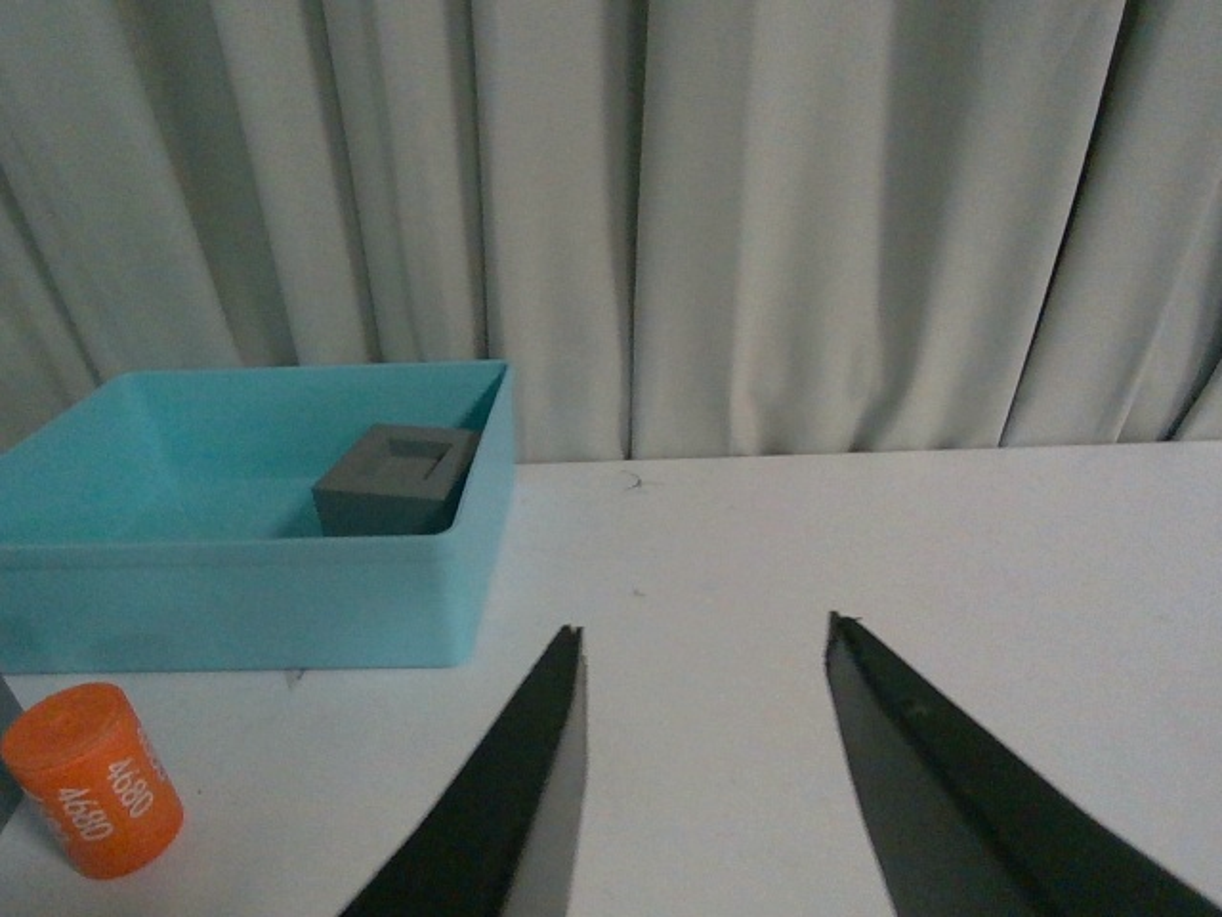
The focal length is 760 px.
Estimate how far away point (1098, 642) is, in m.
0.465
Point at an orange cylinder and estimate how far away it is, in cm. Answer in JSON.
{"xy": [90, 780], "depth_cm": 32.4}
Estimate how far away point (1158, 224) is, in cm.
54.7
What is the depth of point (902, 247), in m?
0.575
